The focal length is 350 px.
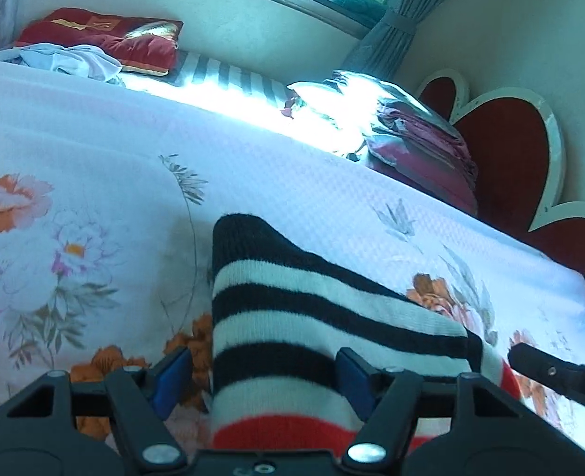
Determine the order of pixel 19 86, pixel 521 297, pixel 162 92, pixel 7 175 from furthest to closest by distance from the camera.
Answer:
pixel 162 92, pixel 521 297, pixel 19 86, pixel 7 175

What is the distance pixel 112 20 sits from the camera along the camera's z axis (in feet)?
3.81

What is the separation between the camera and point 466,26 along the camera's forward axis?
146.0 centimetres

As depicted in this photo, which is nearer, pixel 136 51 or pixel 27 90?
pixel 27 90

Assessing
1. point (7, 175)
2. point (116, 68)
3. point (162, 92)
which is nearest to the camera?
point (7, 175)

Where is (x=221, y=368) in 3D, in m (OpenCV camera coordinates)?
(-0.029, 0.053, 0.134)

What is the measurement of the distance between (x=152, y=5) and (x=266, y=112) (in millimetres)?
840

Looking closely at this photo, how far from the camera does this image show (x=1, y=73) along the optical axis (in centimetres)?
25.8

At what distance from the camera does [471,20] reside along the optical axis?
1.44 meters

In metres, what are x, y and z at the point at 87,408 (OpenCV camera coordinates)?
(-0.058, 0.047, 0.078)

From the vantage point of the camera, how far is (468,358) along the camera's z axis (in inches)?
7.57

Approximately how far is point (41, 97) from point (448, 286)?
1.512ft

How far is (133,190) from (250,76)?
1.45 meters

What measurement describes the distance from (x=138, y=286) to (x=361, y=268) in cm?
18.0

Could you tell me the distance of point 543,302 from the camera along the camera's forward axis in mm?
446

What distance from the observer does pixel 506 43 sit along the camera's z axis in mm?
1269

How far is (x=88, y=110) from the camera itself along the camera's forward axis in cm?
27.6

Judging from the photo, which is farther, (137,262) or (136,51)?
(136,51)

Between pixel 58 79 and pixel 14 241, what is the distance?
24.5 cm

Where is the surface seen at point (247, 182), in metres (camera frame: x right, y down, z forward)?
(-0.039, -0.049, 0.301)

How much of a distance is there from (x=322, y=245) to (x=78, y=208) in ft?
0.62

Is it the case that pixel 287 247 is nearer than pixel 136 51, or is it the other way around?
pixel 287 247

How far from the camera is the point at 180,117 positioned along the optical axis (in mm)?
330
